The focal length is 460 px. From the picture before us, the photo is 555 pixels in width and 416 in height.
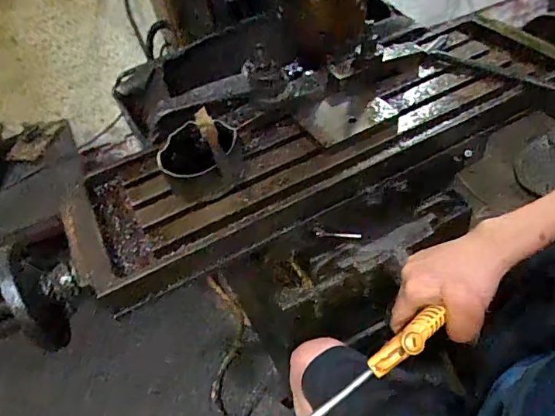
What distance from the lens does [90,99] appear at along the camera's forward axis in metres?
1.791

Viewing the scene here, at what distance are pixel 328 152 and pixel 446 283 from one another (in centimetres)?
30.0

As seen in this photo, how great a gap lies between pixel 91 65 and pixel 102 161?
40.2cm

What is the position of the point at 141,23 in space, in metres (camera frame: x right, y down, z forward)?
(-0.458, -0.625, 1.581)

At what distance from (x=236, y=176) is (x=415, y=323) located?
332mm

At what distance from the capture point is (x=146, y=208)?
0.642m

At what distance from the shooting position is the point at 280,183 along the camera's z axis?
631 millimetres

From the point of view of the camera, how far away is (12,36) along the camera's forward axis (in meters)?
1.500

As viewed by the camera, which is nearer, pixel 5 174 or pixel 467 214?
pixel 467 214

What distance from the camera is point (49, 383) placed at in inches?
54.95

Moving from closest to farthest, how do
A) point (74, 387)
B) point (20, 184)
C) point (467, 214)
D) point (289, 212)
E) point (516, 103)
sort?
point (289, 212) < point (516, 103) < point (467, 214) < point (74, 387) < point (20, 184)

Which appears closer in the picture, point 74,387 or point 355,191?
point 355,191

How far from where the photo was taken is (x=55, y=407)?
135.4cm

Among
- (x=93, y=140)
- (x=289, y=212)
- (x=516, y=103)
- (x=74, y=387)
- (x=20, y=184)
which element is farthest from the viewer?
(x=93, y=140)

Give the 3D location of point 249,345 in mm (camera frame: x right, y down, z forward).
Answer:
(-86, 440, 1463)

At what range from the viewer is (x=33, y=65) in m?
1.605

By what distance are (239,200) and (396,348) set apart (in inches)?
12.17

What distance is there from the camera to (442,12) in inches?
91.38

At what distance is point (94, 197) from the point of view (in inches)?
26.99

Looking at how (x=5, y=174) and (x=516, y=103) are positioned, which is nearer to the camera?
(x=516, y=103)

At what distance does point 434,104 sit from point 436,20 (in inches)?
75.96

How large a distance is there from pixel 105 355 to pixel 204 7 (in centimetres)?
106.9

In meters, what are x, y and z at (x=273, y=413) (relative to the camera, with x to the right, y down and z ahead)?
(-0.009, 0.502, 1.111)
